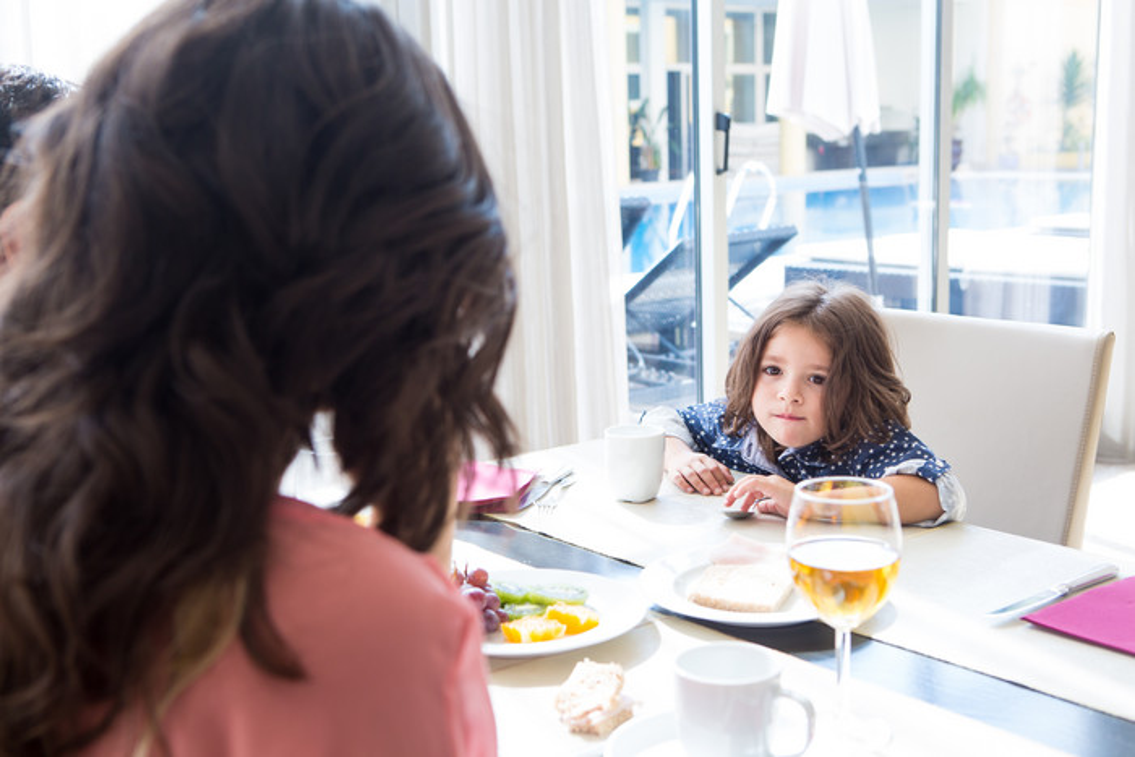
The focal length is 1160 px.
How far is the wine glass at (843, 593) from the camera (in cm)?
88.6
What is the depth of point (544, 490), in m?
1.618
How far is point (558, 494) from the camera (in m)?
1.596
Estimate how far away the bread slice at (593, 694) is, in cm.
91.2
